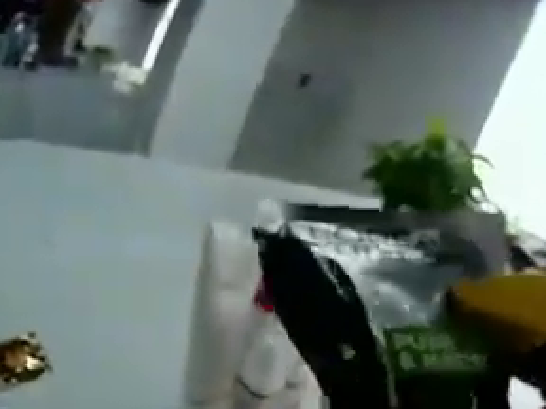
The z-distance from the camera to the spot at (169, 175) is 105.4 cm.
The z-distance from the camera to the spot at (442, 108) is 247.6 cm.
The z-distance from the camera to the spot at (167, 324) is 44.0 cm.
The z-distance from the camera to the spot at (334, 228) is 16.4 cm.
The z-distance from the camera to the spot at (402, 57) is 272.1 cm.
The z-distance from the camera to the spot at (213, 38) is 263.5 cm.
